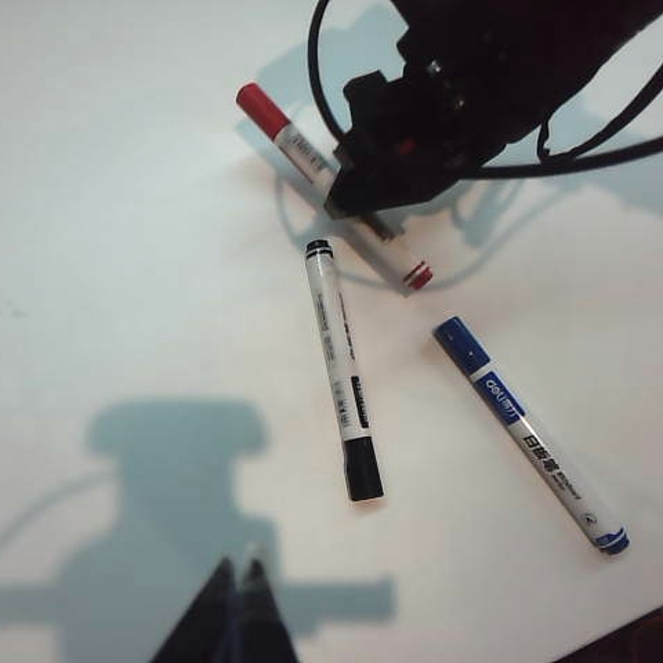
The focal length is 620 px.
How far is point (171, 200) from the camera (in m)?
0.37
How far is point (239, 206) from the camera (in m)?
0.37
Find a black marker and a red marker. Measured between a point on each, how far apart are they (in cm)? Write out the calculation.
Black marker: pixel (339, 366), depth ≈ 34.3 cm
Red marker: pixel (278, 133), depth ≈ 34.1 cm
Gap across the image ≈ 13.1 cm
Depth gap = 34.3 - 34.1 = 0.2 cm
Distance = √(gap across the image² + depth gap²) = √(13.1² + 0.2²) = 13.1 cm
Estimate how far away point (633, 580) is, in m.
0.32
